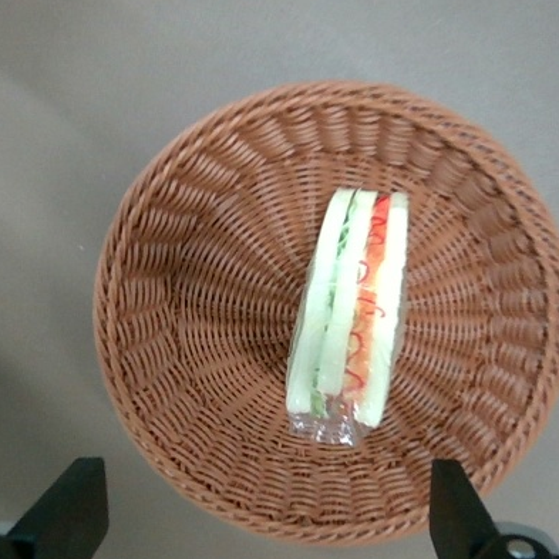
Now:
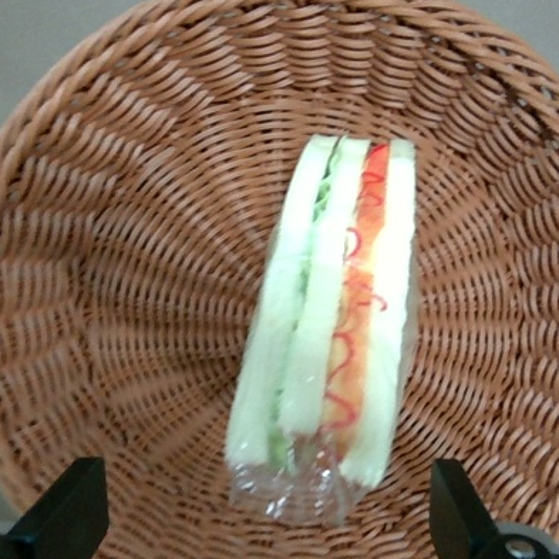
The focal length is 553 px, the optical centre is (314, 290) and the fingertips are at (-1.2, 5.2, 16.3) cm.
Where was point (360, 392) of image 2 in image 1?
[366, 369]
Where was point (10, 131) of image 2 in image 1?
[133, 194]
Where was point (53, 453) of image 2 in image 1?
[159, 409]
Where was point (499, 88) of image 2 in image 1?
[467, 159]
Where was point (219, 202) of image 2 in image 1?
[270, 234]
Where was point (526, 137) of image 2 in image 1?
[486, 191]
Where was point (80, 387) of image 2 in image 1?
[173, 364]
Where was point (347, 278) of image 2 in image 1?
[359, 295]
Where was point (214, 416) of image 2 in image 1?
[267, 384]
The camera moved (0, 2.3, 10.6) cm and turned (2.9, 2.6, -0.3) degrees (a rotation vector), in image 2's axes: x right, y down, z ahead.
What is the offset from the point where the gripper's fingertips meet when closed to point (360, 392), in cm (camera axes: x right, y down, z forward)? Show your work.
Match in image 1: (366, 369)
Lens distortion: small, but the parallax is too slight for a reliable depth
Depth ≈ 17.0 cm
Right of the camera = (x − centre x) × depth / focal length = (360 − 314) × 17.0 / 553 = 1.4 cm
Down from the camera = (y − centre y) × depth / focal length = (392 − 290) × 17.0 / 553 = 3.1 cm
Offset = (right, down, depth) − fingertips = (1.4, 3.1, 17.0) − (-1.2, 5.2, 16.3) = (2.6, -2.1, 0.7) cm
If I closed now, would that point be between the fingertips? no
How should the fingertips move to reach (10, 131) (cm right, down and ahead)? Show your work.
Match in image 1: (133, 194)
Lens distortion: small
Corrected for the turn = (133, 194) rotated by (-2.9, -2.6, 0.3) degrees = (107, 220)
Parallax in x = 107 − 10 = 97 px
Pixels from centre = 107 − 314 = -207 px
Depth = (focal length × move right − pixels from centre × move ahead) / parallax = (553 × 0 − (-207) × 10.6) / 97 = (0 − (-2194.2)) / 97 = 2194.2 / 97 = 22.6 cm
Right of the camera = (x − centre x) × depth / focal length = (10 − 314) × 22.6 / 553 = -12.4 cm
Down from the camera = (y − centre y) × depth / focal length = (131 − 290) × 22.6 / 553 = -6.5 cm
Offset = (right, down, depth) − fingertips = (-12.4, -6.5, 22.6) − (-1.2, 5.2, 16.3) = (-11.2, -11.7, 6.3) cm
If I closed now, would that point be between the fingertips? no
